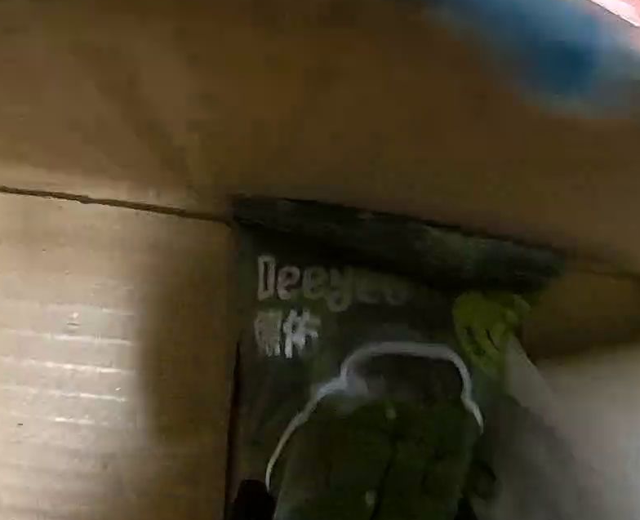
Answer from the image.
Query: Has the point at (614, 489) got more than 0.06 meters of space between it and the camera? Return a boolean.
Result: True
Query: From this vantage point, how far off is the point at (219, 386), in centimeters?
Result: 13.0 centimeters.
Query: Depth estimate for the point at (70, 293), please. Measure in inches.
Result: 4.7 inches.
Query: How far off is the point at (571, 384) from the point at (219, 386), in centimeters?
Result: 9.0 centimeters.
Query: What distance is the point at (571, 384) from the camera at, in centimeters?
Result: 9.9 centimeters.
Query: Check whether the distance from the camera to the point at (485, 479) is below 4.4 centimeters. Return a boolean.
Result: False
